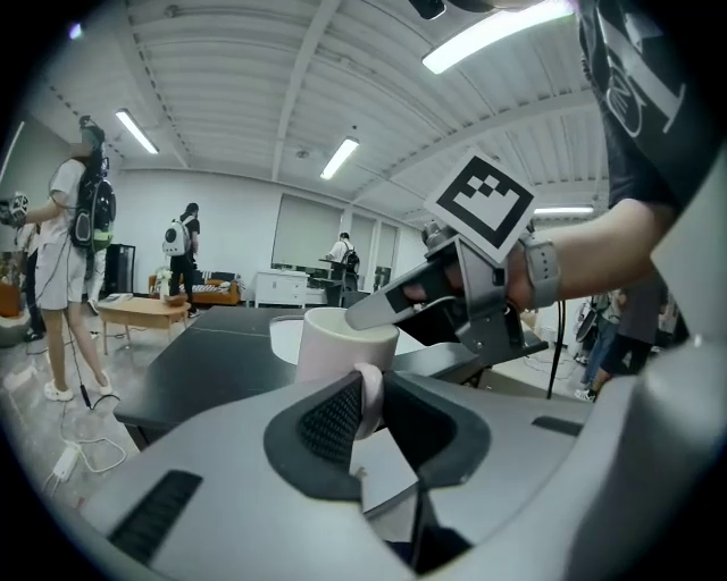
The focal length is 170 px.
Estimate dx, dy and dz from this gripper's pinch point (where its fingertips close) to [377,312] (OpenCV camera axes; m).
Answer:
(0.002, -0.034, 0.034)

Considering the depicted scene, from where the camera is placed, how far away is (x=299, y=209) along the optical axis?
11.939 ft

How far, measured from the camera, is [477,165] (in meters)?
0.095

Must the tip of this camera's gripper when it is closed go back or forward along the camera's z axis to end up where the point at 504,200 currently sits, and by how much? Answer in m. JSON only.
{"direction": "back", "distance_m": 0.020}

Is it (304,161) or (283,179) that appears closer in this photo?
(304,161)

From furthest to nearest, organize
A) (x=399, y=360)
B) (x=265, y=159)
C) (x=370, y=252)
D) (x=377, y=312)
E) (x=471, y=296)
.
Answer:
(x=370, y=252)
(x=265, y=159)
(x=399, y=360)
(x=377, y=312)
(x=471, y=296)

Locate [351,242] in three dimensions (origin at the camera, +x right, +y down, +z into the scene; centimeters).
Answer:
(-38.8, -125.6, 441.6)

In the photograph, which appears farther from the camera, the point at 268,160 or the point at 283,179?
the point at 283,179

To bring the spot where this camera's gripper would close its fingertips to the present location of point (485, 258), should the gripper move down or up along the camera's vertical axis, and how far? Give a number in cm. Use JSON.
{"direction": "up", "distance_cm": 7.4}

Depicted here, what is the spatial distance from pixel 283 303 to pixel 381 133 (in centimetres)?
334.8

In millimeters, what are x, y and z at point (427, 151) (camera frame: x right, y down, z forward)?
(885, -2004, 2008)

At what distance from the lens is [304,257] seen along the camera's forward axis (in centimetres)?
390.9

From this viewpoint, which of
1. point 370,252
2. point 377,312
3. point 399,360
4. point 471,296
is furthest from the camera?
point 370,252

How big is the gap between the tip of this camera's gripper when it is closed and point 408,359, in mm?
229

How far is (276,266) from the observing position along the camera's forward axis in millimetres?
3577

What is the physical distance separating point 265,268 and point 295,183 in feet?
6.474

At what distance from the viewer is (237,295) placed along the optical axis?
276.3 centimetres

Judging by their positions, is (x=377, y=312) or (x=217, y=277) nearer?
(x=377, y=312)

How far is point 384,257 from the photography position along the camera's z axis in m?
5.020

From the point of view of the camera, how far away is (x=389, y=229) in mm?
4949

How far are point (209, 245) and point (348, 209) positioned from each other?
10.813 ft

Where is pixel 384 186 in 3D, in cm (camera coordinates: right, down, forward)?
(37.8, -215.8, 325.9)

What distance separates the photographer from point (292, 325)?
0.443m

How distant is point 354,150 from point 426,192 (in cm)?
181.1

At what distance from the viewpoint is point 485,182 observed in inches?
3.70

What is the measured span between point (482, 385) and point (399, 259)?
478.8 centimetres

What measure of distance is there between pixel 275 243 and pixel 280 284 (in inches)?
41.06
